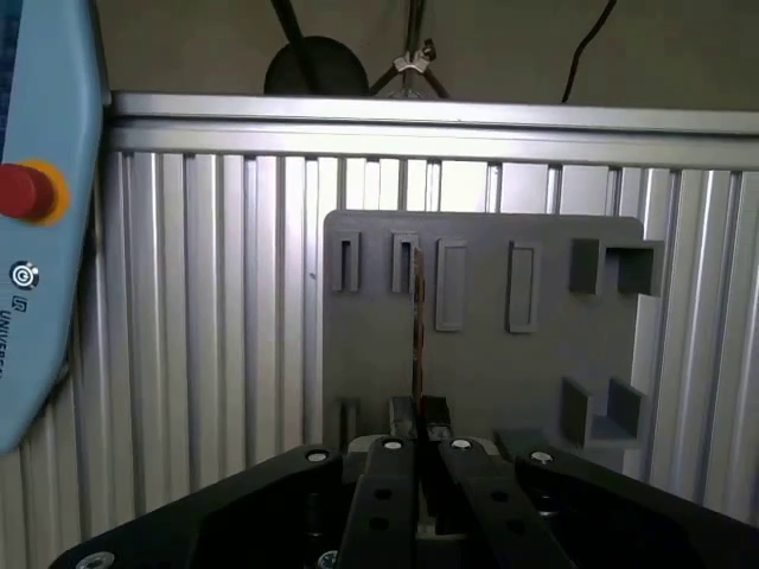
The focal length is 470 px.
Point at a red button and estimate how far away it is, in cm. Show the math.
Pixel: (27, 192)
Edges: (27, 167), (27, 219)
Size in the image = 219 - 167 = 52 px
Real size ≈ 2.8 cm
Depth = focal length * real size / size in the image = 470 * 2.8 / 52 = 25.3 cm
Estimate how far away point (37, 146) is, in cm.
26.2
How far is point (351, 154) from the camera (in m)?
0.302
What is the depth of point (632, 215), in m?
0.306
